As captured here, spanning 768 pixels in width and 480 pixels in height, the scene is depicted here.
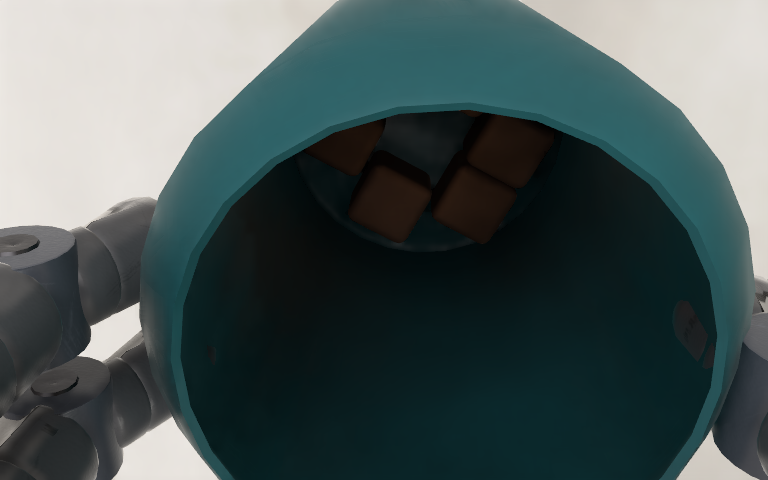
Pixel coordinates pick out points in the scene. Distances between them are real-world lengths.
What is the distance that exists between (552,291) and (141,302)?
0.109 meters

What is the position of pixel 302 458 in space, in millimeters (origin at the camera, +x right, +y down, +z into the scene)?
(-15, 40, 134)

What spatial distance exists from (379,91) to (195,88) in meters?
0.302

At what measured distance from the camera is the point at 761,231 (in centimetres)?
39.1

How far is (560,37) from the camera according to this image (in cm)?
9.0

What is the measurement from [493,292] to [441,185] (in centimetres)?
3.8

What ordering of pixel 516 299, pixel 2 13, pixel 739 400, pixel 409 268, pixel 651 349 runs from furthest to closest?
pixel 2 13 > pixel 409 268 > pixel 516 299 > pixel 651 349 > pixel 739 400

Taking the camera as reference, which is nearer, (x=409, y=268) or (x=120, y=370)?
(x=120, y=370)

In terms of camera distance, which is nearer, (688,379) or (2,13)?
(688,379)

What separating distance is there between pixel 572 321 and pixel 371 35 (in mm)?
98

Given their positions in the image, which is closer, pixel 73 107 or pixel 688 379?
pixel 688 379

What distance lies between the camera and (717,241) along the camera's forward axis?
9.1cm

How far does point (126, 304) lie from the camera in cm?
11.2

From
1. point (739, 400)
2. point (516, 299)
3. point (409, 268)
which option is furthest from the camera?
point (409, 268)

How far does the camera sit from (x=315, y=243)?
0.688 ft

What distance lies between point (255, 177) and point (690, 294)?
7.7 cm

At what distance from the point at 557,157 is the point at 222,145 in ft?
0.500

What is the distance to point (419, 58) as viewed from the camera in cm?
8.7

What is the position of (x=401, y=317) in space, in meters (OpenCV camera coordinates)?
(0.005, 0.021, 0.197)

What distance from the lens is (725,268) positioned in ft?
0.300

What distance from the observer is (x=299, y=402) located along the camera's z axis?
14.7 centimetres

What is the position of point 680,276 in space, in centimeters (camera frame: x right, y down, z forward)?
(5.1, 0.6, 12.6)

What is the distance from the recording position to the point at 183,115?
1.217ft
